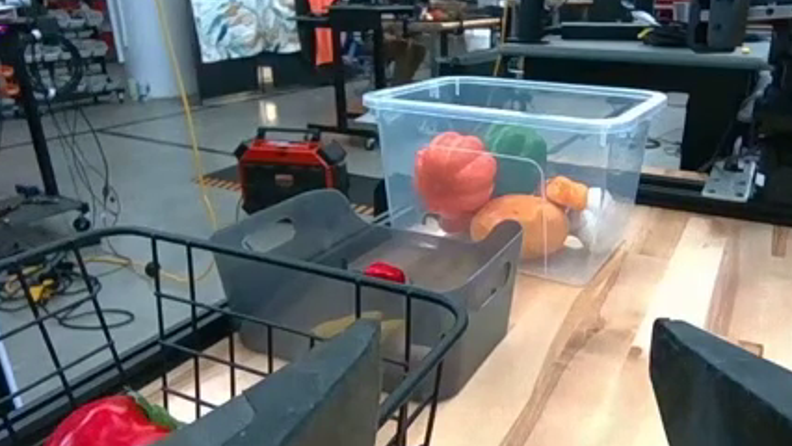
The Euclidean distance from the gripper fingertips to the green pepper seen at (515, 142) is 40.2 centimeters.
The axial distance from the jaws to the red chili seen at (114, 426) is 11.7 centimeters.
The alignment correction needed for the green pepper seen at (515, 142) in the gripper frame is 3.1 centimeters to the right and 4.0 centimeters down.
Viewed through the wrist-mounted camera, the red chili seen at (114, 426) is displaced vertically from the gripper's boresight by 10.9 centimeters down.
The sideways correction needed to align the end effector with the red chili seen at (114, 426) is 16.1 centimeters to the left.
